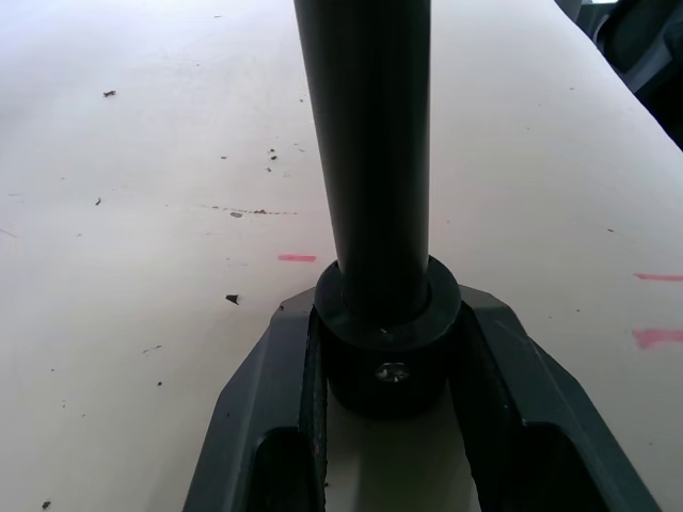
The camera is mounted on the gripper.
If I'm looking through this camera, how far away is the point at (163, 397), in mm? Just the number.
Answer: 100
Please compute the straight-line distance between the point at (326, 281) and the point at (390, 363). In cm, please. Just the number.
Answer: 2.1
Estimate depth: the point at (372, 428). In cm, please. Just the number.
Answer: 9.1
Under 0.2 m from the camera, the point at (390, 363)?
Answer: Yes
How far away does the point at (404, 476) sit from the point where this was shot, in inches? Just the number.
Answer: 3.3
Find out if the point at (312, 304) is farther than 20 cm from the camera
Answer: No
